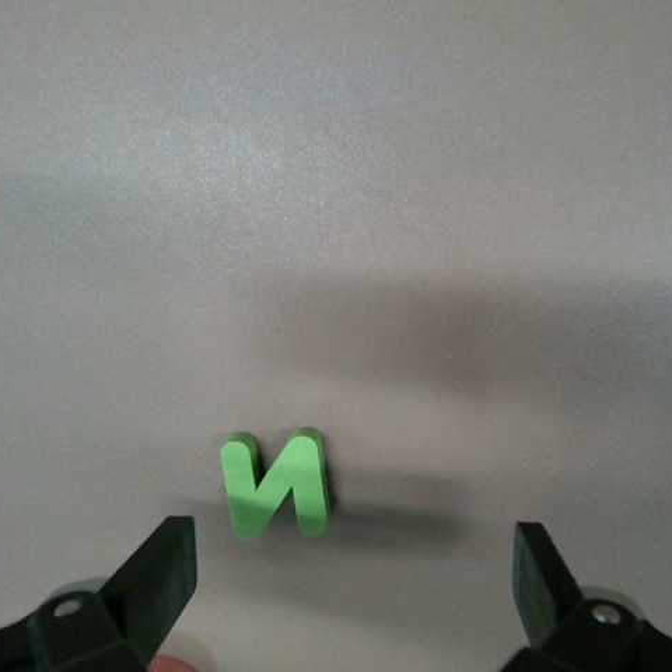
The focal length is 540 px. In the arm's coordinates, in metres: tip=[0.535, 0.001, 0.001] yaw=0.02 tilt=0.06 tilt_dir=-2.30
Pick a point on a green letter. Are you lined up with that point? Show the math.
Green letter: pixel (296, 472)
Where the gripper would land: (358, 533)
Error right in the image ≈ -0.017 m
Error up in the image ≈ 0.023 m
Image right, in the arm's axes = (cos(yaw), sin(yaw)) = (cos(0.02), sin(0.02)) = (1.000, 0.020)
Image up, in the arm's axes = (-sin(yaw), cos(yaw)) = (-0.020, 1.000)
Move = error right · image right + error up · image up = -0.017 · (1.000, 0.020) + 0.023 · (-0.020, 1.000) = (-0.017, 0.023) m
Target = tip + move = (0.535, 0.001) + (-0.017, 0.023) = (0.518, 0.024) m
Distance to move = √((-0.017)² + 0.023²) = 0.029 m
Lined up (within 0.02 m)? 0.029 ≥ 0.02, so no
